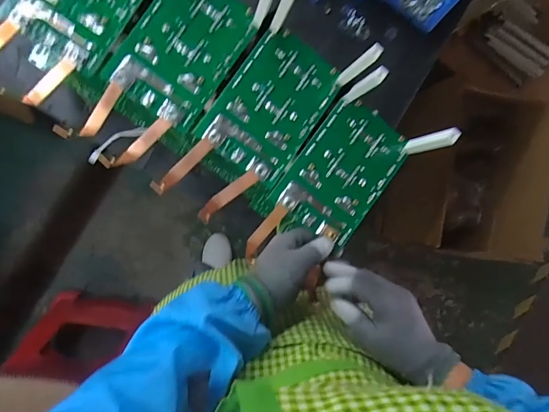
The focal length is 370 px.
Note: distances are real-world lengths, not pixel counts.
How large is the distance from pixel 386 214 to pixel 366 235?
4.90 inches

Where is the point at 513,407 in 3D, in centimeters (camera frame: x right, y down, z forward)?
(21.2, 17.8, 34.0)

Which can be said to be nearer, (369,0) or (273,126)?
(273,126)

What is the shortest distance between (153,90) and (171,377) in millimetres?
300

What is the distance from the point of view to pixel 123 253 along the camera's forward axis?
1208 millimetres

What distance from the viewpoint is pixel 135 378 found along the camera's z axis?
306 mm

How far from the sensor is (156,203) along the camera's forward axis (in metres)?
1.212

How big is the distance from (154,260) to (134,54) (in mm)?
927

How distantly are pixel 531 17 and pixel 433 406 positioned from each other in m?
1.622

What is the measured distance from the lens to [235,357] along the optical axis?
0.343 m

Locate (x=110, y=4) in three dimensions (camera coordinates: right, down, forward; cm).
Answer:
(-18.1, -22.3, 40.4)

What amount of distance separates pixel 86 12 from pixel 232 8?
0.160m

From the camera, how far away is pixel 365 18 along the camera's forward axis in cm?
59.9

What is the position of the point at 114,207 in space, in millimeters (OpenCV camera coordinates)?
(-521, 4, 1188)

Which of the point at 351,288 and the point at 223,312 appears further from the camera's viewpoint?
the point at 351,288

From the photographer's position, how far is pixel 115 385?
11.71 inches

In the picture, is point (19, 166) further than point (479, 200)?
No

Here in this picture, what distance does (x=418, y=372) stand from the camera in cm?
38.7

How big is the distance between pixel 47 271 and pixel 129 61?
3.349 ft

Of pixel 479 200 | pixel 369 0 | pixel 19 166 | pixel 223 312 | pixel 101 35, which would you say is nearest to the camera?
pixel 223 312

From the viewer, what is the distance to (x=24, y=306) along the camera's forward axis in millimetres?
1147

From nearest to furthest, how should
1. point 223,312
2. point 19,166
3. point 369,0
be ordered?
point 223,312
point 369,0
point 19,166

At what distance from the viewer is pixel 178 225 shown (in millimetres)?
1249
